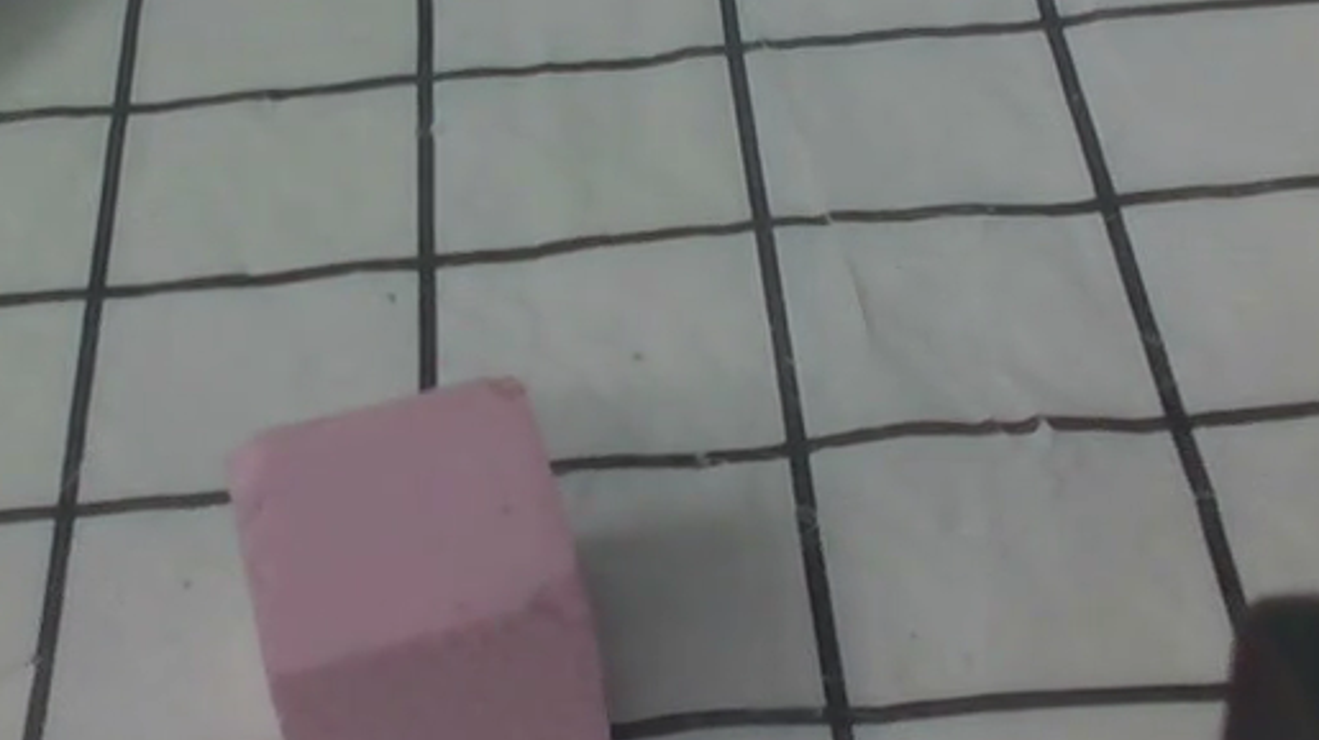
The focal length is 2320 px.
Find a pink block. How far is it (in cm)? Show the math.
Position in the image: (395, 503)
Endpoints: (261, 652), (580, 572)
Apparent size = √((580 - 261)² + (652 - 572)²) = 329 px
Actual size ≈ 3.4 cm
Distance from the camera = focal length · actual size / apparent size = 2320 · 3.4 / 329 = 24.0 cm
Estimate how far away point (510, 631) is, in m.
0.243
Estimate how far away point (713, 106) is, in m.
0.346
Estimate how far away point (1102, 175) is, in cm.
32.6
